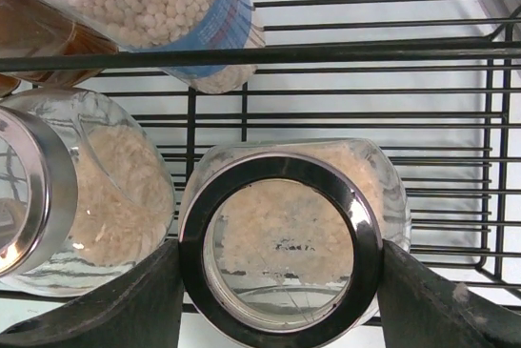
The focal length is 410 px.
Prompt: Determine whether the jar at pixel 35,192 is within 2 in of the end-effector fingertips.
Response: Nope.

